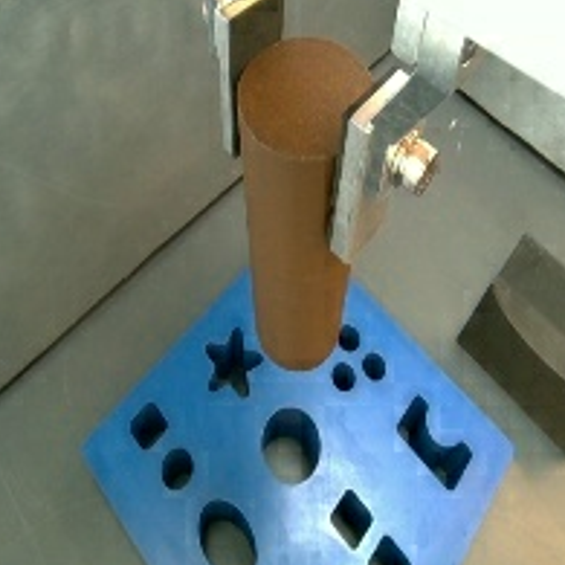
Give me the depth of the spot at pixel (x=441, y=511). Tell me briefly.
The range from the camera to the spot at pixel (x=441, y=511) is 32.2 centimetres.
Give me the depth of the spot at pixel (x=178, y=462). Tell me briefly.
The range from the camera to the spot at pixel (x=178, y=462) is 33.9 centimetres.
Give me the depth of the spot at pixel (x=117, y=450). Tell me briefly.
The range from the camera to the spot at pixel (x=117, y=450) is 32.3 centimetres.
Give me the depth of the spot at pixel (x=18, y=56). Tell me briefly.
The range from the camera to the spot at pixel (x=18, y=56) is 35.9 centimetres.
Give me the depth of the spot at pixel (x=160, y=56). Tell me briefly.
The range from the camera to the spot at pixel (x=160, y=56) is 42.7 centimetres.
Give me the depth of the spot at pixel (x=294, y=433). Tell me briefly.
The range from the camera to the spot at pixel (x=294, y=433) is 37.2 centimetres.
